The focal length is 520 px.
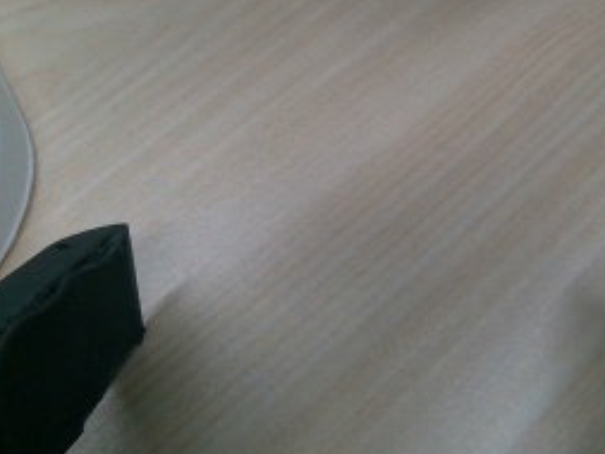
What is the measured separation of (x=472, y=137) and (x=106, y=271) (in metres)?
0.08

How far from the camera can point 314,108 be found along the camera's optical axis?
12.1 centimetres

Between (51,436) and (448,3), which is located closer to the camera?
(51,436)

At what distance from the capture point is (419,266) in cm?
10.3

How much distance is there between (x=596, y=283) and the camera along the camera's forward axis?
98mm

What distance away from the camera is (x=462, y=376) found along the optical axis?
9.3cm

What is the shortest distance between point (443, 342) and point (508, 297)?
1.6cm

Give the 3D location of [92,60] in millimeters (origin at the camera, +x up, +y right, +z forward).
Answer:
(41, -52, 132)

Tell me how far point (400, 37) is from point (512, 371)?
8.4cm

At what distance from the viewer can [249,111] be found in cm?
12.2

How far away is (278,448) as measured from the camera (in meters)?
0.09

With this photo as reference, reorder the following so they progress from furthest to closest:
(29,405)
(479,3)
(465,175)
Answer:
(479,3), (465,175), (29,405)

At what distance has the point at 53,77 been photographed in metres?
0.13

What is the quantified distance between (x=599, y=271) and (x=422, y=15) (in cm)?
7.6

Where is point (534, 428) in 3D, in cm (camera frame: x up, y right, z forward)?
(-3.6, 4.1, 8.9)

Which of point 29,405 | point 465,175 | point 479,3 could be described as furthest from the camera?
point 479,3

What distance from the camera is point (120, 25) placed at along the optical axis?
13.6 centimetres

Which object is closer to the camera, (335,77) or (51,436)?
(51,436)

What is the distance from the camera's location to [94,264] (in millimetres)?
77

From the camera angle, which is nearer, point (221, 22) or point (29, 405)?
point (29, 405)

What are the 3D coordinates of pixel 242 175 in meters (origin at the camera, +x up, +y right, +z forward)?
(0.011, -0.013, 0.115)

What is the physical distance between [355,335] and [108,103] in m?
0.08

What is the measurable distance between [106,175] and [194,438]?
59 millimetres
